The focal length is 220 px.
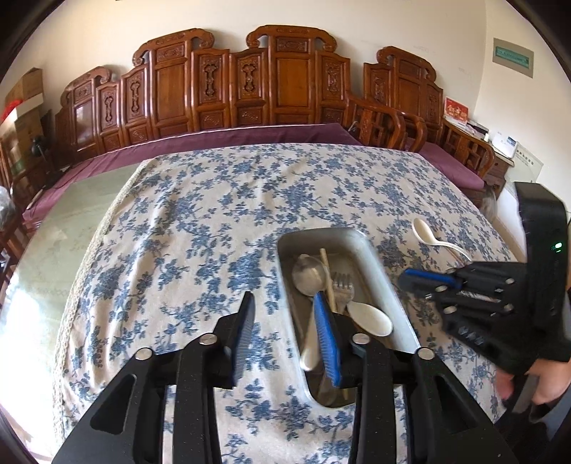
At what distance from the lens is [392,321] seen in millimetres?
225

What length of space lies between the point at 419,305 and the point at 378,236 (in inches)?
5.66

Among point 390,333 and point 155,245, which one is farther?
point 155,245

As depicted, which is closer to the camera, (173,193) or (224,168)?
(173,193)

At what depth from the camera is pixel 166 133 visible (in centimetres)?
105.1

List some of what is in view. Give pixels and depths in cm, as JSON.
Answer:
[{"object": "metal tray", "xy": [374, 257], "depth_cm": 26.1}, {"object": "white spoon", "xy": [371, 319], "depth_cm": 24.0}, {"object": "fork", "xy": [344, 285], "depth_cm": 27.5}, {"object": "metal spoon", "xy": [308, 275], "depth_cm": 27.5}, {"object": "tablecloth", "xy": [214, 214], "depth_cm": 38.1}, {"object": "carved wooden bench", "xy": [278, 82], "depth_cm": 100.0}]

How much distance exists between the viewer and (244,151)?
58.0 centimetres

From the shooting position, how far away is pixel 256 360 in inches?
8.54

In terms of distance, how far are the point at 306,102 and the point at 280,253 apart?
116.4cm

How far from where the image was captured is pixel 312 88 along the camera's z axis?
40.85 inches

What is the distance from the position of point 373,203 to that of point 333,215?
0.354ft

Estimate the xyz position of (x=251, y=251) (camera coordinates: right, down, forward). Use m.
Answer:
(-0.050, 0.013, 0.326)

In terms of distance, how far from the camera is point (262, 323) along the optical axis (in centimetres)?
24.9

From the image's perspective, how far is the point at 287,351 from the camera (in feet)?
0.742

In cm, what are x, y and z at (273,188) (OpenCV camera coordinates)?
(-2.5, -11.4, 44.7)

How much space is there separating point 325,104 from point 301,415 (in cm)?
137.8

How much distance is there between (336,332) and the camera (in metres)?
0.087

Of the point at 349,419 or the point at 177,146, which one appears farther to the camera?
the point at 177,146
